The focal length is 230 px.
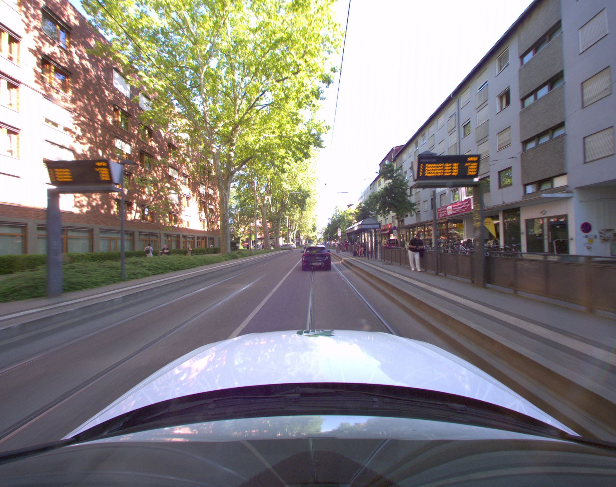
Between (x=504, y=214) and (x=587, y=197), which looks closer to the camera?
(x=587, y=197)

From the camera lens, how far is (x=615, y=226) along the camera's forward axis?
1210 centimetres

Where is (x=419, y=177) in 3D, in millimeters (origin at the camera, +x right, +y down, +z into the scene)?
(2887, -1708, 6197)

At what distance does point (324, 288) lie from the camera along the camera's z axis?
25.9 ft

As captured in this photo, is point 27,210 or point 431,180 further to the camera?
point 27,210

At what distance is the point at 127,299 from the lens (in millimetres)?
6014

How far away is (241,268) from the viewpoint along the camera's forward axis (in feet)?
48.5

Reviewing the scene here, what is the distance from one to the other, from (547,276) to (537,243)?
17616 millimetres

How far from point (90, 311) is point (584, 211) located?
67.8 feet

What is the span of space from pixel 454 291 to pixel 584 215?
514 inches

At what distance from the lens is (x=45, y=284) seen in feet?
21.5

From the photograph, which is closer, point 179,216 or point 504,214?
point 504,214

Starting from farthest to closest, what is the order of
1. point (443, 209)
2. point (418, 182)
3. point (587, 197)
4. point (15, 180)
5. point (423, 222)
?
point (423, 222) > point (443, 209) > point (15, 180) > point (587, 197) > point (418, 182)

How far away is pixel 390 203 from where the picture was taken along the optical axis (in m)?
26.3

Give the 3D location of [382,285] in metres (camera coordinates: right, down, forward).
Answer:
(2.22, 1.37, 7.35)

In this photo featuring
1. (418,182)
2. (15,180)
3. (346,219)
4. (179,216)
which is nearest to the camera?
(418,182)

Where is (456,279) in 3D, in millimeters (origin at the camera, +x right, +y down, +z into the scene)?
(4511, 1163, 7202)

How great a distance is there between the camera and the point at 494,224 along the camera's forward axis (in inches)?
792

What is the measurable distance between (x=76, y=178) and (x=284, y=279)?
7.09m

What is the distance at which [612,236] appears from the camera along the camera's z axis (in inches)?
470

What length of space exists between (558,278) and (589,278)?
1.69 feet

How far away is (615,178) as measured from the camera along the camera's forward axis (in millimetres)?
10480

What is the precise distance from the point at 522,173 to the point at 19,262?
1222 inches
